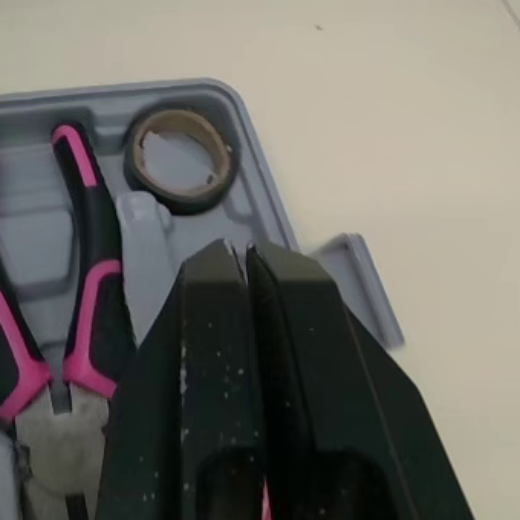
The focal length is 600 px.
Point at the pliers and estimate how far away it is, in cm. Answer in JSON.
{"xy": [6, 372], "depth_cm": 16.4}
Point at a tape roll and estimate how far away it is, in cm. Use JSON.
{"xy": [187, 201], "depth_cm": 21.0}
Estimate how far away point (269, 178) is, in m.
0.217
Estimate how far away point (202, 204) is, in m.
0.212
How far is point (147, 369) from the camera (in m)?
0.068
